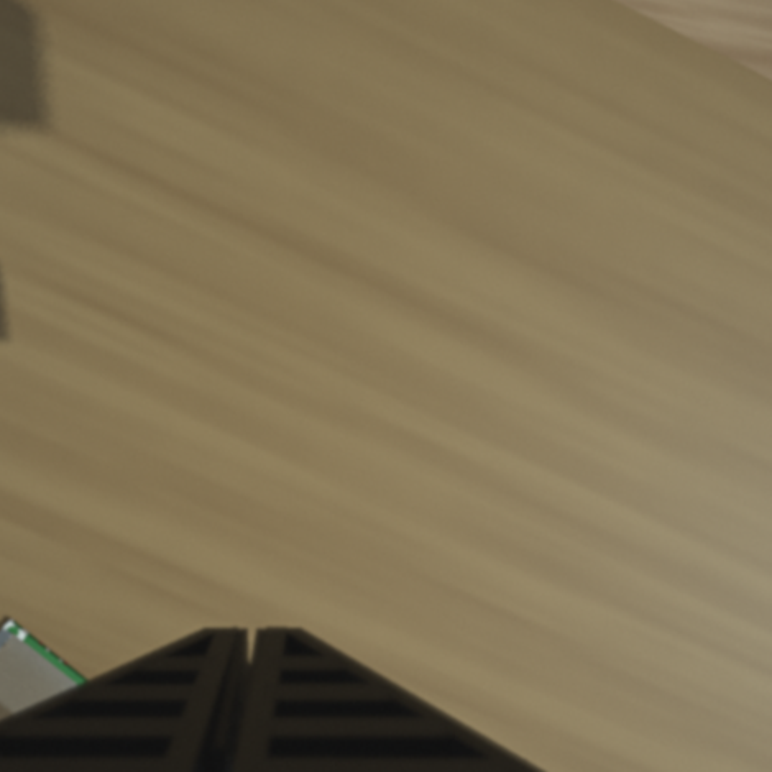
Relative move from jaws to the spot at pixel x=682, y=235?

In gripper coordinates, the offset from the fingertips to the spot at pixel x=682, y=235 is 2.6 in to the right, 1.9 in up and 1.9 in forward.

Give me the side offset to the spot at pixel x=628, y=513, measured from the fingertips.

The off-center distance of the spot at pixel x=628, y=513 from the gripper centerline is 2.4 in to the right.

Should the jaws be shifted right to match up with the spot at pixel x=396, y=35? Return a boolean.

True

Would you say the end effector should go up or down, in its camera view, to point directly at the spot at pixel x=396, y=35?

In the wrist camera image, pointing straight at the spot at pixel x=396, y=35 requires the gripper to move up.

